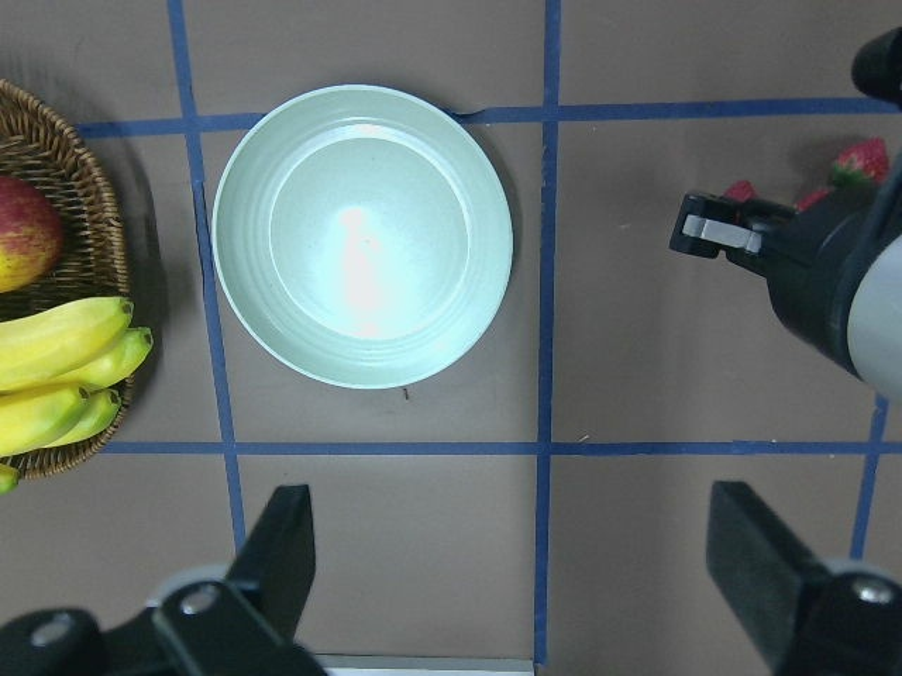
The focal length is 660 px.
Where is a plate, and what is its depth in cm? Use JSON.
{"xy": [364, 238], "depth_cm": 44.6}
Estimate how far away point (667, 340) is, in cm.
46.3
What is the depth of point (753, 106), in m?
0.419
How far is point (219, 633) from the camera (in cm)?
9.1
